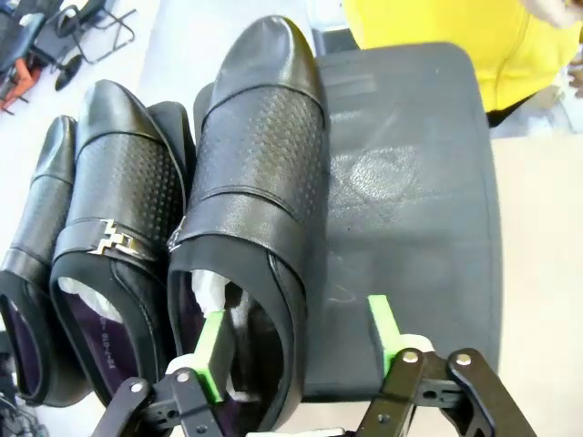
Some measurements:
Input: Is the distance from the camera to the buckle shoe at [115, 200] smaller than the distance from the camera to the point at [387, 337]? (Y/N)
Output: N
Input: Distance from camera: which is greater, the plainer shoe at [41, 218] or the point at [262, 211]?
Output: plainer shoe at [41, 218]
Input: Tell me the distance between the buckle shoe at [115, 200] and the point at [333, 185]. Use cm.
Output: 14.6
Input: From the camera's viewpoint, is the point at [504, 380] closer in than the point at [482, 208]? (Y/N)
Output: N
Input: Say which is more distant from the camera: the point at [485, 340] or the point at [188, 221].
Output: point at [485, 340]
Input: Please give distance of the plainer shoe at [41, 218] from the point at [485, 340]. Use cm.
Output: 36.7
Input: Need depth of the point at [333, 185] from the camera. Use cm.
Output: 22.3
